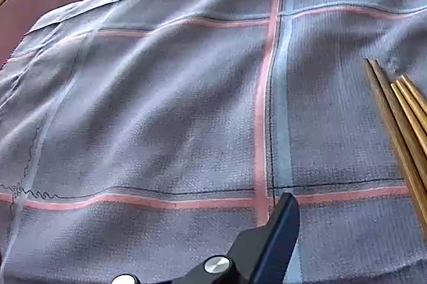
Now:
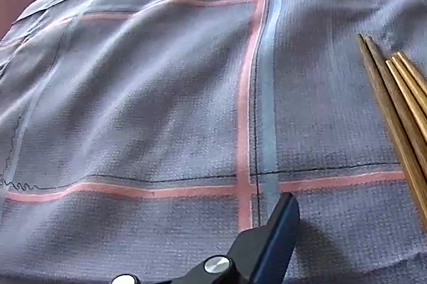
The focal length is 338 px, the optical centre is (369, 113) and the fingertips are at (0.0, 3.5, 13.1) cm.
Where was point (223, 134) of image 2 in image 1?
[240, 151]
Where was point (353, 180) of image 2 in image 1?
[361, 194]
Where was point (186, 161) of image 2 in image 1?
[206, 175]
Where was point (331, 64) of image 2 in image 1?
[339, 87]
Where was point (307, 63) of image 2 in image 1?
[317, 86]
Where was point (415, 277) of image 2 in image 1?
[417, 281]
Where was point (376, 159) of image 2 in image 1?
[382, 175]
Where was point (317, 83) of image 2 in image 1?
[327, 105]
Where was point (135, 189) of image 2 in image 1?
[158, 201]
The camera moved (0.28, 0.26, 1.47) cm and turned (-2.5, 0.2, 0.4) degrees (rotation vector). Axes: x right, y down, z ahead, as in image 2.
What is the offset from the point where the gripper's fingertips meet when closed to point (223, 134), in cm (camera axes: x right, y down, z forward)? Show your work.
In image 1: (240, 151)
Lens distortion: too large to triangulate
Depth by eye: about 14.2 cm
Right of the camera: about -6.6 cm
Down from the camera: about 1.0 cm
From the fingertips = (right, down, depth) - fingertips = (-6.6, 1.0, 14.2) - (0.0, 3.5, 13.1) = (-6.6, -2.5, 1.1) cm
Would closing now pinch that exact spot? no
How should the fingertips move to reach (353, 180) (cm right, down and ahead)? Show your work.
In image 1: (361, 194)
Lens distortion: small
Without the rotation = (361, 194) rotated by (2.5, -0.2, -0.4) degrees = (360, 179)
Disparity in x = 360 - 353 = 7 px, too small to triangulate
Depth by eye: about 13.6 cm
Right of the camera = (x - centre x) * depth / focal length = (353 - 369) * 13.6 / 338 = -0.6 cm
Down from the camera = (y - centre y) * depth / focal length = (180 - 113) * 13.6 / 338 = 2.7 cm
From the fingertips = (right, down, depth) - fingertips = (-0.6, 2.7, 13.6) - (0.0, 3.5, 13.1) = (-0.6, -0.8, 0.5) cm
Would closing now pinch that exact spot? maybe
